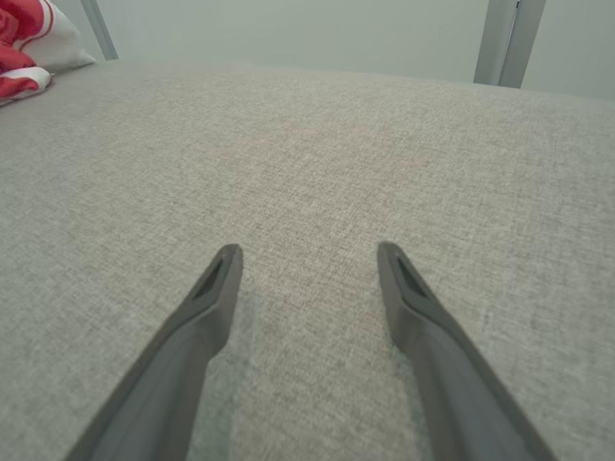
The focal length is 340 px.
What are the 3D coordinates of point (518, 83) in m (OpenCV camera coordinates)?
(0.321, -0.224, 0.516)

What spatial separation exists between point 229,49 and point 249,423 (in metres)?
0.816

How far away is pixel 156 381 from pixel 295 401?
0.133ft

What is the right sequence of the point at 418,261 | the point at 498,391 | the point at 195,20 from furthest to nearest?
the point at 195,20
the point at 418,261
the point at 498,391

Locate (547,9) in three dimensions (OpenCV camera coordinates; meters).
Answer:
(0.323, -0.296, 0.446)

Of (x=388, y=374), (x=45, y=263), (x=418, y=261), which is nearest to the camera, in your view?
(x=388, y=374)

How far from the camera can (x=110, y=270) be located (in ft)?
0.431

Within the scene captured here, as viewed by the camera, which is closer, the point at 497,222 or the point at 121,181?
the point at 497,222

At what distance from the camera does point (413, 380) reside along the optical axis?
9.0 cm

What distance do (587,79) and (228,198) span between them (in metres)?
0.566

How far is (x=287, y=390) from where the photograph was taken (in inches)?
3.60

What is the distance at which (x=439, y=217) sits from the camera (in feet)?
0.440

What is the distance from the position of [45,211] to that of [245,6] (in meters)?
0.660

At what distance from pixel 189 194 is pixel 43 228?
0.072m

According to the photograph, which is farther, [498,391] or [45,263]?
[45,263]

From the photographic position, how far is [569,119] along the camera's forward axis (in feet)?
0.632

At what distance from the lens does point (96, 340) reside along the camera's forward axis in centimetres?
10.9

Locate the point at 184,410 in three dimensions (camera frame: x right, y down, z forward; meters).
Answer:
(-0.023, 0.035, 0.064)

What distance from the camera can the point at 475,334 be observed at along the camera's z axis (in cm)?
9.8

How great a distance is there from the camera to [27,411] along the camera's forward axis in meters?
0.095

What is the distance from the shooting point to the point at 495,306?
0.103 metres

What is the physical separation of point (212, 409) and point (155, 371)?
34mm

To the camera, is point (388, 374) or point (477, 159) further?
point (477, 159)
